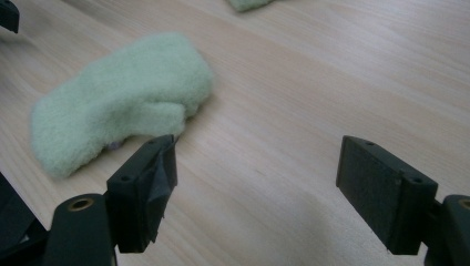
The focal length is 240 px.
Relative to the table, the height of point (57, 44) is 0.0 inches.
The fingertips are 1.2 inches off the table.
